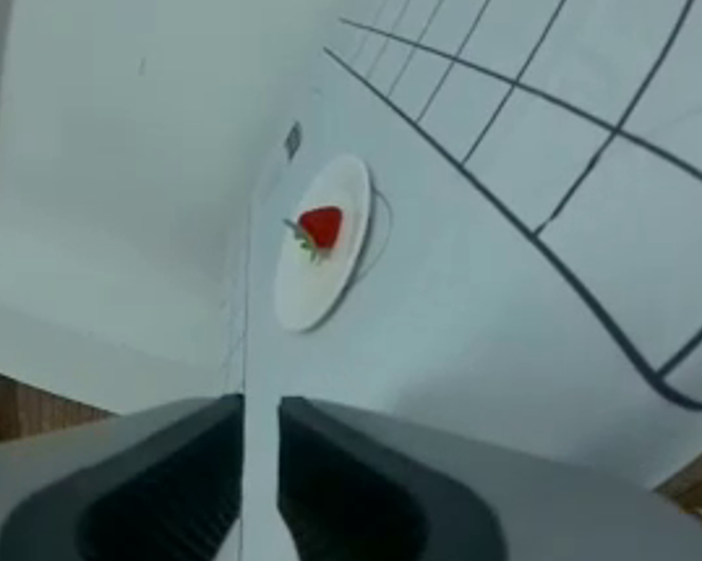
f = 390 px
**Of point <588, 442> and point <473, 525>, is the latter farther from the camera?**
no

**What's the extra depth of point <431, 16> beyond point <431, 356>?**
83 millimeters

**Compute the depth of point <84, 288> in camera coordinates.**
835 millimeters

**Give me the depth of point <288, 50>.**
584 millimeters

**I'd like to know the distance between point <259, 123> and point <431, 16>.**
466 millimeters

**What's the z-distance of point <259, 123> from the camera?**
666 millimeters

